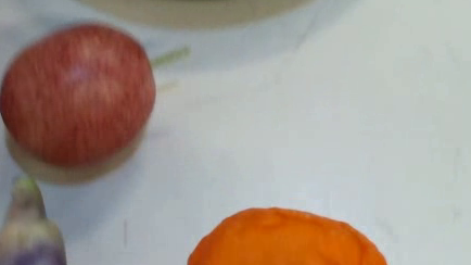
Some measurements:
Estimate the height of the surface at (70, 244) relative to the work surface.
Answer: Its height is 0.0 centimeters.
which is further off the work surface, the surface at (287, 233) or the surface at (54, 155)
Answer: The surface at (287, 233) is higher.
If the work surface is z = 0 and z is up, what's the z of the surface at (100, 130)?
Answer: It's 4.2 centimeters up.
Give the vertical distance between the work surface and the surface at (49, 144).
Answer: Its height is 4.2 centimeters.
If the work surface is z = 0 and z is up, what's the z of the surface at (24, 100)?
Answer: It's 5.0 centimeters up.
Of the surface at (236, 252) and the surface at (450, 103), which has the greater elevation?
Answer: The surface at (236, 252) is higher.
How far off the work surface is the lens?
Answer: It's 29.5 centimeters up.
